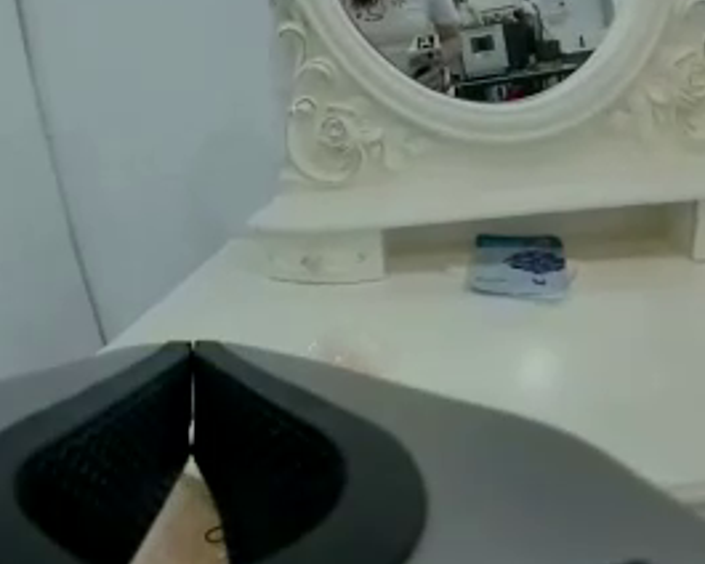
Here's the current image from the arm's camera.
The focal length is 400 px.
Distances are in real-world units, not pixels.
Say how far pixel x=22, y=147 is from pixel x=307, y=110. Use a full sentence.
The direct distance between pixel x=22, y=147 and pixel x=307, y=110 works out to 0.704 m.
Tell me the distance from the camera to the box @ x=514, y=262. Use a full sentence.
From the lens, the box @ x=514, y=262 is about 0.546 m away.
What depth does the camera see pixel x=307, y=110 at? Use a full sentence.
Looking through the camera, pixel x=307, y=110 is about 0.570 m away.
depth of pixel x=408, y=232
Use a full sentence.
The distance between the lens and pixel x=408, y=232 is 0.605 m.
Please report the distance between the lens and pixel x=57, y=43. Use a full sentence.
In this image, the depth of pixel x=57, y=43 is roughly 0.617 m.
